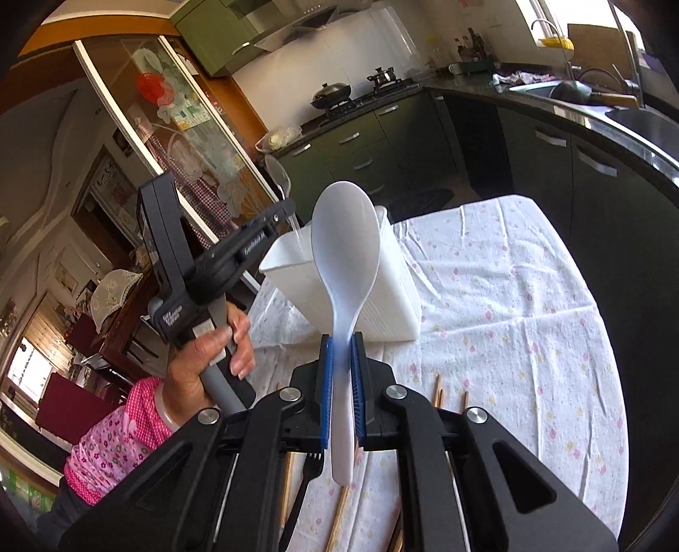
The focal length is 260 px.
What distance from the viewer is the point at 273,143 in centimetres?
165.2

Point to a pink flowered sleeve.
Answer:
(114, 441)

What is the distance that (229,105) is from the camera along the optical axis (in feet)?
5.122

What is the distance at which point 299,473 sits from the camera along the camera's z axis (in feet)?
0.815

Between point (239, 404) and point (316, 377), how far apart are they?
153 mm

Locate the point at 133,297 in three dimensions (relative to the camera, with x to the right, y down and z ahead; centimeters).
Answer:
(-141.1, 12.0, 140.5)

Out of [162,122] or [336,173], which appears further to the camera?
[336,173]

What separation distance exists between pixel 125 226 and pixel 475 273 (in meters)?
4.147

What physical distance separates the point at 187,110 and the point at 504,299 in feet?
5.660

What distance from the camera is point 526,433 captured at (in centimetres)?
16.6

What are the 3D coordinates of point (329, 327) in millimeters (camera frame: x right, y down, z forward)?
(-10, 60, 334)

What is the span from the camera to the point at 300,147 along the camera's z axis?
163.3 centimetres

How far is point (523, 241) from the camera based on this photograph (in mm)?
313

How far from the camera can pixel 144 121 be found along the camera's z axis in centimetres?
81.0

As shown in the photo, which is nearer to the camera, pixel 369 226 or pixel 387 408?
pixel 387 408

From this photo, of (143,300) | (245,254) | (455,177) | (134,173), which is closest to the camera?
(245,254)

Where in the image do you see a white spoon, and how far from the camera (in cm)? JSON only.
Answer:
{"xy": [345, 263], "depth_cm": 13.9}

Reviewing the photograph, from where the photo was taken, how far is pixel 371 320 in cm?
29.3

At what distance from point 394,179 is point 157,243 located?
1872 millimetres
